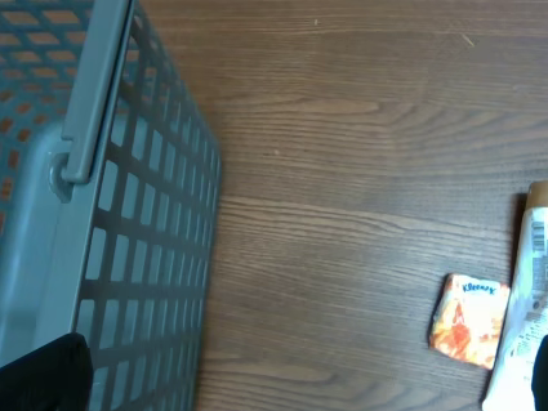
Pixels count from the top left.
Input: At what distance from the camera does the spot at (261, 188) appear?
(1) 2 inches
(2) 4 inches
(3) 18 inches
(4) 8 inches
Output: (3)
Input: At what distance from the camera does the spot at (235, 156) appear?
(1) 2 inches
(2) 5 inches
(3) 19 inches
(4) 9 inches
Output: (3)
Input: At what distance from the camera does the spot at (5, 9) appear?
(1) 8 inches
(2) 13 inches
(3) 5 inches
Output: (2)
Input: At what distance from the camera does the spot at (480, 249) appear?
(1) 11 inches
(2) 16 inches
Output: (2)
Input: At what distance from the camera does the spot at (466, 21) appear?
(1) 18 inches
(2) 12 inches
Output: (1)
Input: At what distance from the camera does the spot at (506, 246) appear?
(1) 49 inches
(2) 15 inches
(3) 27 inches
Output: (2)
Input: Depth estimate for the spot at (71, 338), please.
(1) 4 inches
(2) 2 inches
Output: (1)
